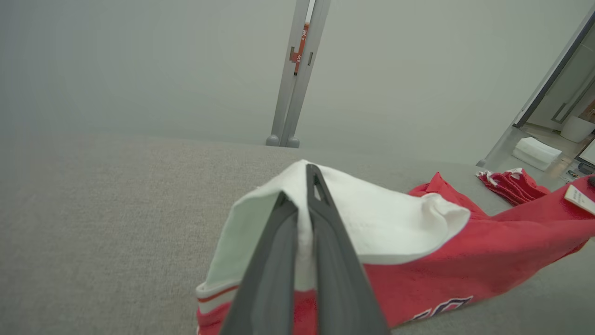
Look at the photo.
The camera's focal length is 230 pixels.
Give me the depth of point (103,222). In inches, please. 8.1 in or so.
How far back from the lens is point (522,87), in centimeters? It's about 87.9 cm away.
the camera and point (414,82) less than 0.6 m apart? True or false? false
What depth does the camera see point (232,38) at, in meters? Roughly 0.554 m.
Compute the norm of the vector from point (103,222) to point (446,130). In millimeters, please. My estimate is 1061 mm.
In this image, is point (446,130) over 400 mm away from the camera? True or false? true
